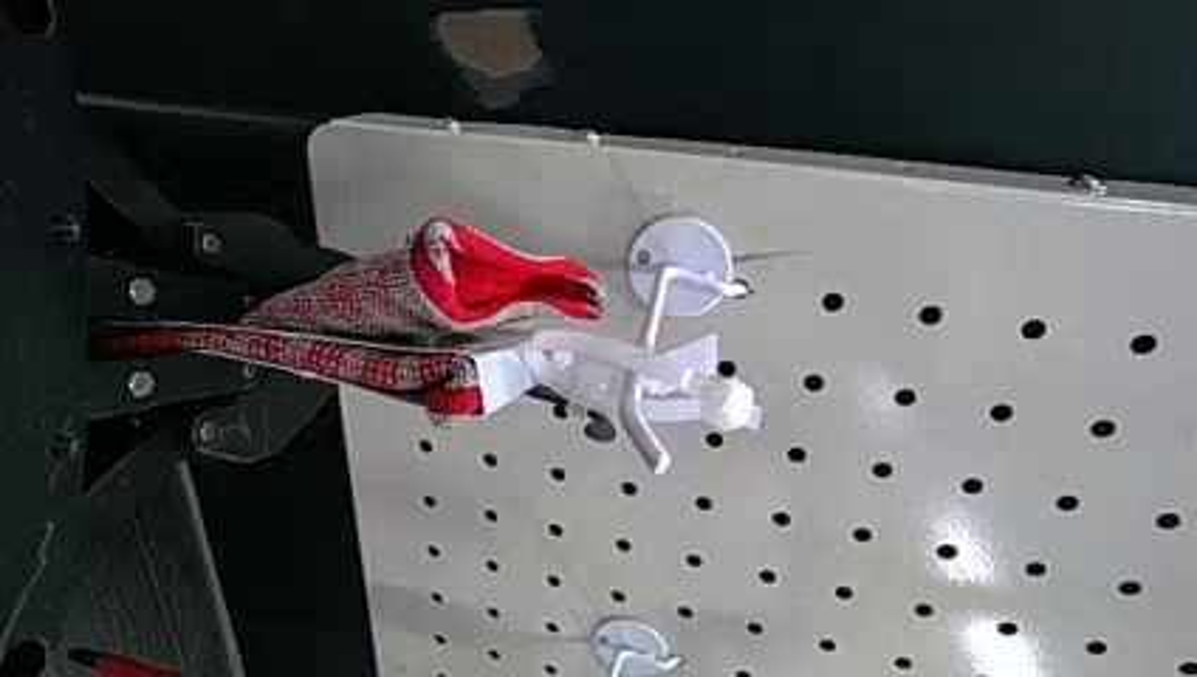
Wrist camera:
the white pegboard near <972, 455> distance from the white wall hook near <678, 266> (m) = 0.115
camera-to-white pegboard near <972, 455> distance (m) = 0.200
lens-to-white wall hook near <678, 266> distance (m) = 0.195
